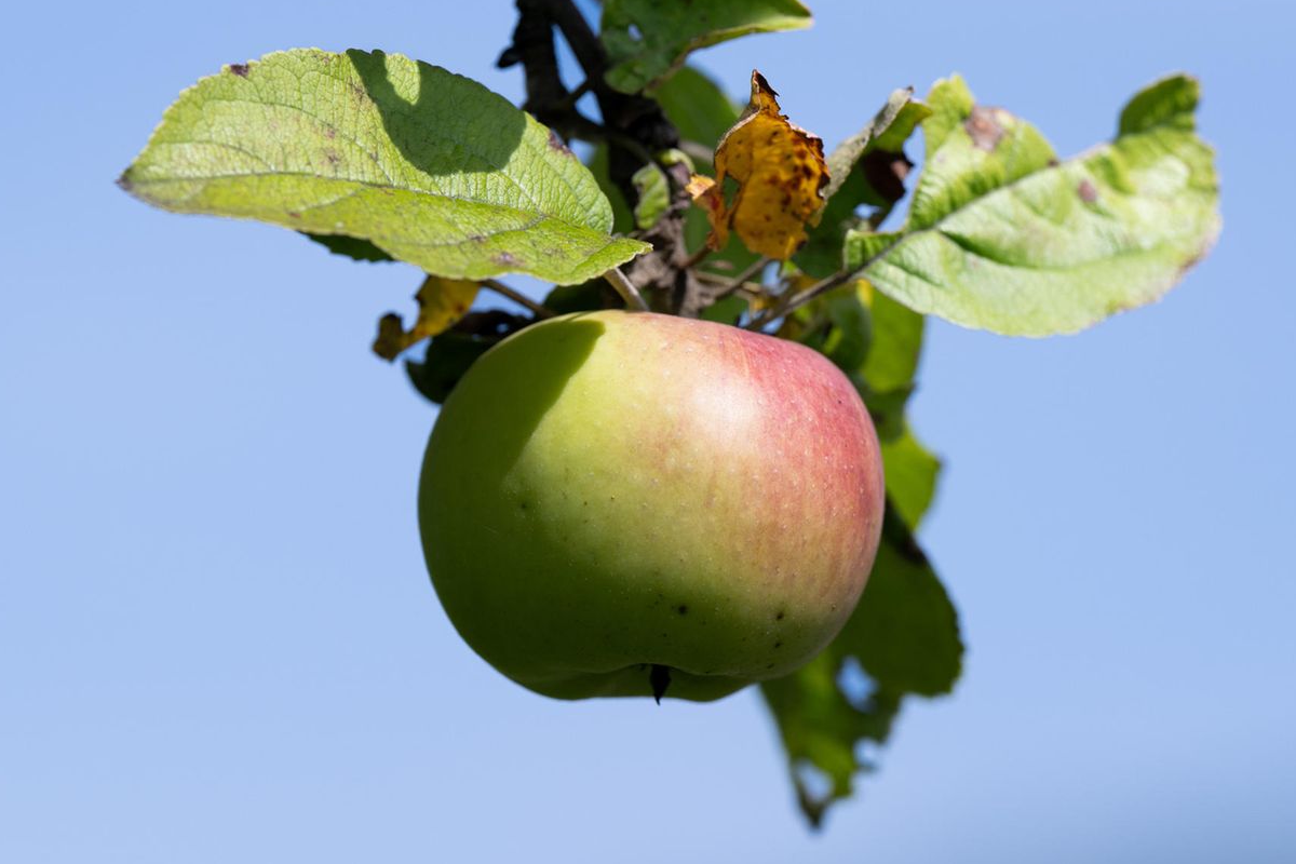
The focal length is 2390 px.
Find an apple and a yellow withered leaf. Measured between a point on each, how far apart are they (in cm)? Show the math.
Apple: pixel (649, 504), depth ≈ 36.0 cm
Yellow withered leaf: pixel (772, 176), depth ≈ 38.7 cm
Difference across the image ≈ 5.6 cm
Depth difference = 38.7 − 36.0 = 2.7 cm
Straight-line distance = √(difference across the image² + depth difference²) = √(5.6² + 2.7²) = 6.2 cm
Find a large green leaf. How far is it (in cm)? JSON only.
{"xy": [380, 167], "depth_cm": 34.7}
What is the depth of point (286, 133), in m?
0.340
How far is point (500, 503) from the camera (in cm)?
36.7
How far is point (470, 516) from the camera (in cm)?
37.1
